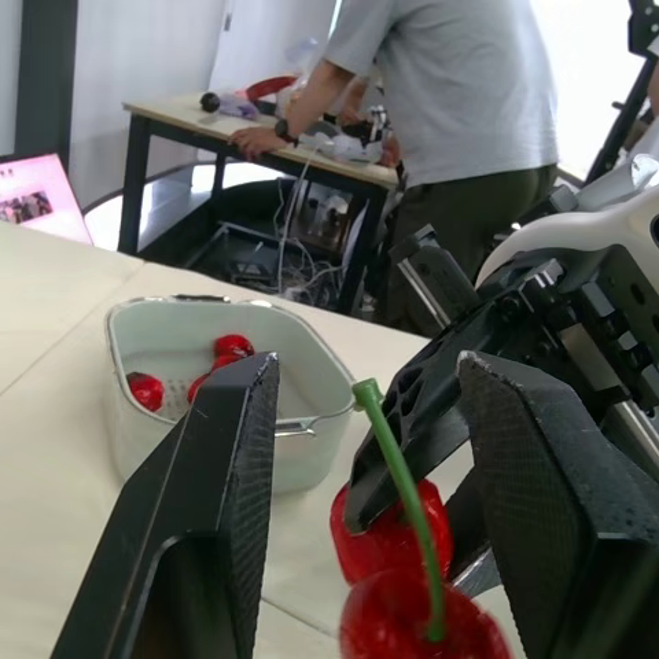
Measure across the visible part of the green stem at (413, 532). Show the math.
Physical size ≈ 4.3 cm
Endpoints: (367, 379), (443, 628)
Apparent size = √((443 − 367)² + (628 − 379)²) = 260 px
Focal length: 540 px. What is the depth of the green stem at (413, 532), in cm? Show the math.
Distance from the camera = focal length × physical size / apparent size = 540 × 4.3 / 260 = 8.9 cm
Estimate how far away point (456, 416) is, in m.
0.110
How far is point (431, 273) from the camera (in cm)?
15.1
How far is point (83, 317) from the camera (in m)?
0.480
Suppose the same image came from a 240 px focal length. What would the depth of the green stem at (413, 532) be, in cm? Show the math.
Distance from the camera = focal length × physical size / apparent size = 240 × 4.3 / 260 = 4.0 cm
